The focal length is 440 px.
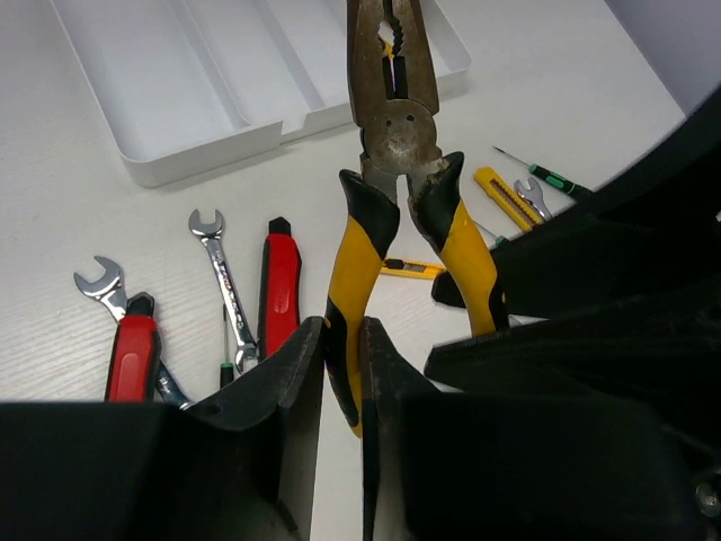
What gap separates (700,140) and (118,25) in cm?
47.6

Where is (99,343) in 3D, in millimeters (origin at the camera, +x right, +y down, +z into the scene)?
(-194, 49, 331)

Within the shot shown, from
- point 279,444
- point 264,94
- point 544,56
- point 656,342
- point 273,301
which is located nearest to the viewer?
point 279,444

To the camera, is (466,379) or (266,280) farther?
(266,280)

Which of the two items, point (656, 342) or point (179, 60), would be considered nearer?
point (656, 342)

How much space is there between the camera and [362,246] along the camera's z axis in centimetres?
12.2

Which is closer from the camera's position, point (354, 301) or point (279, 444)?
point (279, 444)

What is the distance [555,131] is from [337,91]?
0.863ft

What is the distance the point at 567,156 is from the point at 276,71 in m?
0.338

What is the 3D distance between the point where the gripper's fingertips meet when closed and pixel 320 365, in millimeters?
19

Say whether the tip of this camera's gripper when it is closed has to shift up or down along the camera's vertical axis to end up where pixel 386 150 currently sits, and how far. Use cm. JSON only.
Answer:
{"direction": "up", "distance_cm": 5.0}

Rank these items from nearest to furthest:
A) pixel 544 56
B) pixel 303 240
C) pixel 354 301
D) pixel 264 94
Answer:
pixel 354 301, pixel 303 240, pixel 264 94, pixel 544 56

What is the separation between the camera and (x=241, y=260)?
1.235ft

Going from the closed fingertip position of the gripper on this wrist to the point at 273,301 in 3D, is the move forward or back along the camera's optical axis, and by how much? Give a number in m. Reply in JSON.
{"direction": "forward", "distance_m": 0.203}

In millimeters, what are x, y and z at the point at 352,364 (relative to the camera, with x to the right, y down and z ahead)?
(-1, 27, 135)

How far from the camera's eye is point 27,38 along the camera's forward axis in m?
0.388

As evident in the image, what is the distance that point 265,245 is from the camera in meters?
0.372

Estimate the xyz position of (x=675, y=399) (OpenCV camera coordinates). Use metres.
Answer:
(0.082, 0.031, 0.112)

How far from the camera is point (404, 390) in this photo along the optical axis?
0.277 ft

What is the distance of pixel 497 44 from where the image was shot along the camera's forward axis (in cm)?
53.5

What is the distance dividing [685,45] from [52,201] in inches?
30.93

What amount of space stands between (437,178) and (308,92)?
1.202 feet

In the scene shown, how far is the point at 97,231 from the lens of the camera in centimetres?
35.4

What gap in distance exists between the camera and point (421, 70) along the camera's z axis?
0.359 ft

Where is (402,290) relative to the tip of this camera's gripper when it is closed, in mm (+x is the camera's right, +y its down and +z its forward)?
(48, -6, 256)

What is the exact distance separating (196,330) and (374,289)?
6.11 inches

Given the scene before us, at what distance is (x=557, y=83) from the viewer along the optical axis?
1.772 feet
